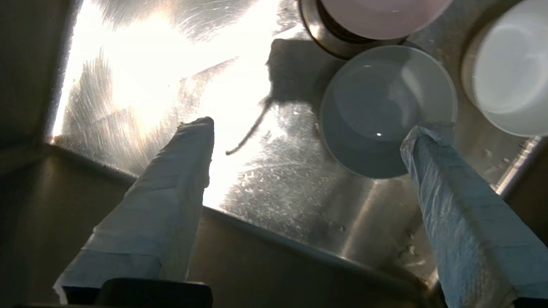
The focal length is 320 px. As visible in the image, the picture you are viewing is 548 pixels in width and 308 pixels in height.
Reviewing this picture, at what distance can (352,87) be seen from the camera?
0.317 m

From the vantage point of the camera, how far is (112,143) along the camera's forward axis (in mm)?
340

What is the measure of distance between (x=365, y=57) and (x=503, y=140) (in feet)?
0.565

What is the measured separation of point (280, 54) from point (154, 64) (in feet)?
0.403

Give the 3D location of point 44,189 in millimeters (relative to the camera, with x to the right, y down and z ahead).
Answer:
(-219, 34, 309)

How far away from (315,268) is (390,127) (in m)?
0.173

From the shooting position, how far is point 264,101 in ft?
1.063

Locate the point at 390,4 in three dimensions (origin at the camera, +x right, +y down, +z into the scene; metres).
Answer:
(0.109, -0.139, 0.294)

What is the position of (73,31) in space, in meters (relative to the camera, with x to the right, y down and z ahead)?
(-0.191, -0.117, 0.308)

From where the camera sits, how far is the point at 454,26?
0.301 m

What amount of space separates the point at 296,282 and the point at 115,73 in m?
0.278

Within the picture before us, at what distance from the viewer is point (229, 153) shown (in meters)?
0.339

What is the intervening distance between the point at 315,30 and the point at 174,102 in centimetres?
15.6

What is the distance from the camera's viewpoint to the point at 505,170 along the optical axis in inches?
13.19

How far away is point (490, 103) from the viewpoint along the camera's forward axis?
0.316 metres

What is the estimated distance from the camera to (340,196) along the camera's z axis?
1.143ft

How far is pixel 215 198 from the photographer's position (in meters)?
0.353

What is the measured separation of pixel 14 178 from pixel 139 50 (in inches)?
6.58
